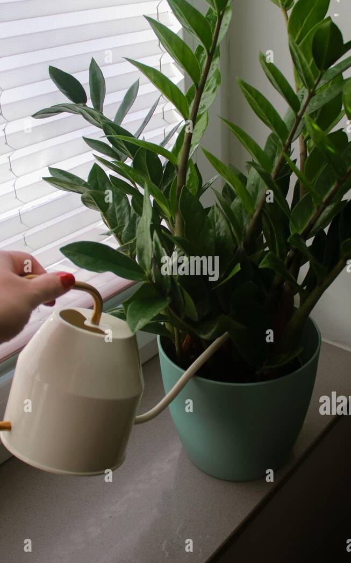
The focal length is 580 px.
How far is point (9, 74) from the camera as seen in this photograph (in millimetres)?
702

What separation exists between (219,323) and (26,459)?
0.23m

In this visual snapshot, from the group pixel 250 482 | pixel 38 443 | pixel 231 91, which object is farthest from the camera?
pixel 231 91

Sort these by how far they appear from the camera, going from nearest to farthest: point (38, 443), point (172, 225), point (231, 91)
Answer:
1. point (38, 443)
2. point (172, 225)
3. point (231, 91)

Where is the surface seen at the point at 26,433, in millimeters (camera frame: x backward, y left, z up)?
(-504, 129, -132)

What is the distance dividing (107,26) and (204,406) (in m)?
0.53

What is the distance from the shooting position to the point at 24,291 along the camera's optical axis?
0.50 meters

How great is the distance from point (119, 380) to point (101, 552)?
1.13 ft

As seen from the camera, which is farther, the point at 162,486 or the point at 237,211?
the point at 162,486

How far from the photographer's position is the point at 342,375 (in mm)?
999

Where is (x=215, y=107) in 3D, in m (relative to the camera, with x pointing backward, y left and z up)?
(-1.03, -0.07, 0.31)

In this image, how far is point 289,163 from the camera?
554 millimetres

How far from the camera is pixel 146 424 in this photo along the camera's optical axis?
93 cm

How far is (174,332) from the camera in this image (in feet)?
2.21

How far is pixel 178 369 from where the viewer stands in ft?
2.15

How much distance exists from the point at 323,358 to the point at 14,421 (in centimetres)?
67

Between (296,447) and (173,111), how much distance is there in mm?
576

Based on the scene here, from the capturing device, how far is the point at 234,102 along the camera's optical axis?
1.05m

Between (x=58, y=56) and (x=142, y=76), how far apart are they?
18cm

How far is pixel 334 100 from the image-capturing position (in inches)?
23.7

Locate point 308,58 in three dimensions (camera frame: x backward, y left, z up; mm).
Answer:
(-560, -128, 215)

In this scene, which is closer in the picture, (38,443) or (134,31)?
(38,443)

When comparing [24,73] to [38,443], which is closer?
[38,443]
